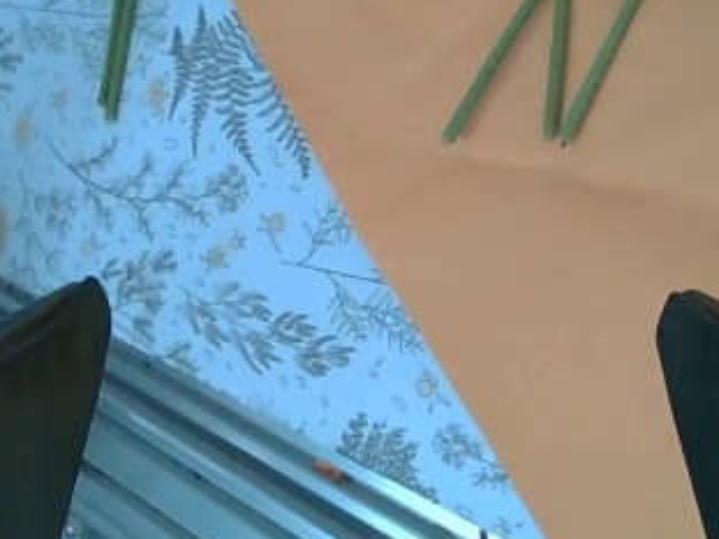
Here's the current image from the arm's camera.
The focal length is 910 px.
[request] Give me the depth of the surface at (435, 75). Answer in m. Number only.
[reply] 0.378
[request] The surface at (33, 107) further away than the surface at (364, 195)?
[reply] Yes.
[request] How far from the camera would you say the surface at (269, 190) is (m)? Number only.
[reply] 0.434
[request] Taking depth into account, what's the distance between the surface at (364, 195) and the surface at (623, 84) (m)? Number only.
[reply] 0.123
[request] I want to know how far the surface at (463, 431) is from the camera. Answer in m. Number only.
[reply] 0.375
